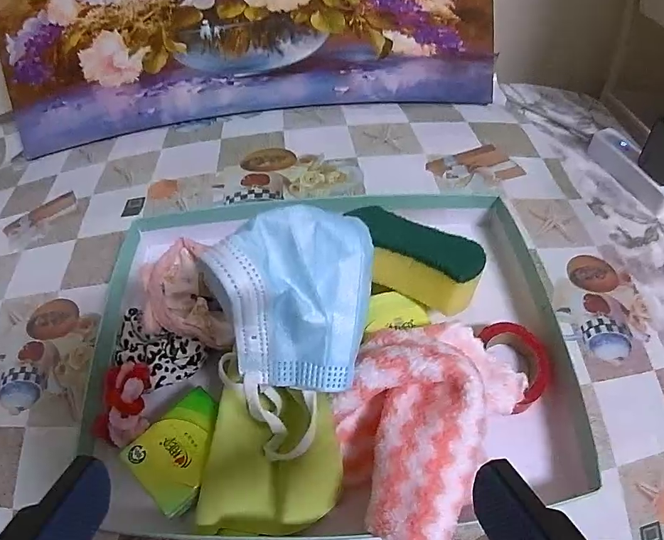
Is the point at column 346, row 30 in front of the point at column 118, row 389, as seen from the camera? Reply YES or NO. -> NO
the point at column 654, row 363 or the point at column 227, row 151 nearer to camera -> the point at column 654, row 363
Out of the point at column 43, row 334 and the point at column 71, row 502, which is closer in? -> the point at column 71, row 502
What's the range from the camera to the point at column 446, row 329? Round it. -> 24 cm
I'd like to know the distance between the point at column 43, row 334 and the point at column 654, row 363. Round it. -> 49 cm
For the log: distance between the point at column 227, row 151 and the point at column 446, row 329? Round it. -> 30 cm
